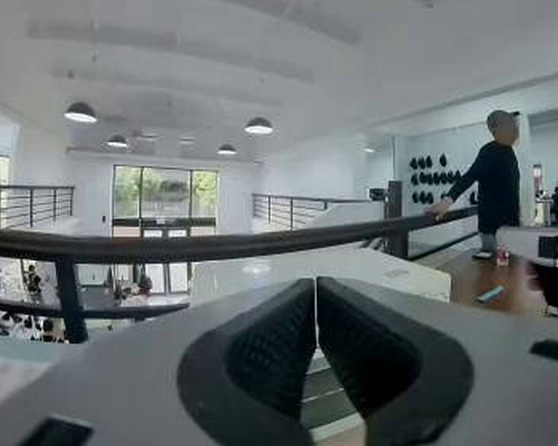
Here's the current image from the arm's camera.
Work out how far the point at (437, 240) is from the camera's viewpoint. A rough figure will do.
3.8 meters
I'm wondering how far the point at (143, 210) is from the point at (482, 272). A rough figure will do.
7.6 meters
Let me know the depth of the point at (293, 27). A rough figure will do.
2.8 meters
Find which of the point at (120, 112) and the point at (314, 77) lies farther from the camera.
The point at (120, 112)
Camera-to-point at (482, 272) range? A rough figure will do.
1.0 meters
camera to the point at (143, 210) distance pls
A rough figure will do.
6.8 meters
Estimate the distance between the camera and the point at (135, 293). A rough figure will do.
6.3 meters
